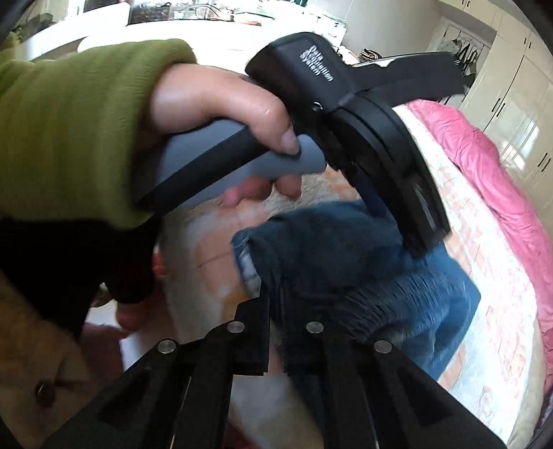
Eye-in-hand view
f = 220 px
Q1. Out of pixel (191, 244) and pixel (362, 80), which is closer in?
A1. pixel (362, 80)

Q2. Checking: how far is pixel (346, 265) from my camera right now, in m? Leave out the unit.
A2. 0.158

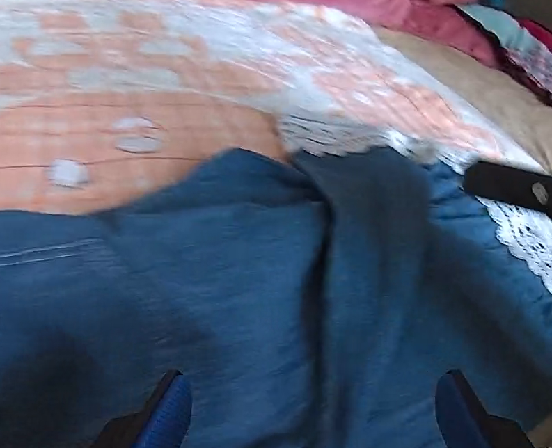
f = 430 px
Q3. Out of pixel (551, 344) and pixel (522, 90), which is closer in?
A3. pixel (551, 344)

Q4. Checking: how far is pixel (314, 323) from my camera right now, in m? Leave out the unit.
A4. 0.206

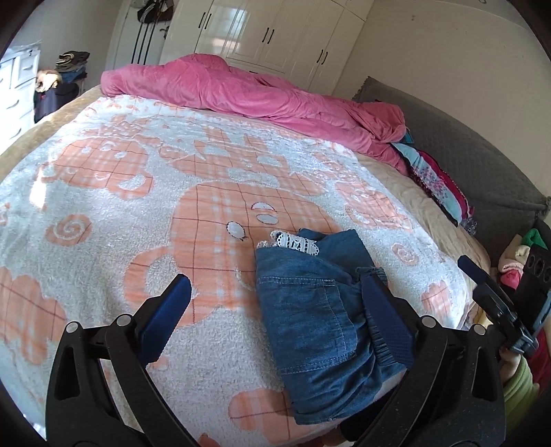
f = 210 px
Q5. Out of pixel (238, 333) and pixel (329, 54), which is closer in?
A5. pixel (238, 333)

Q6. Checking: how far is pixel (330, 72) from my camera right now, in m? Leave out the unit.
A6. 2.369

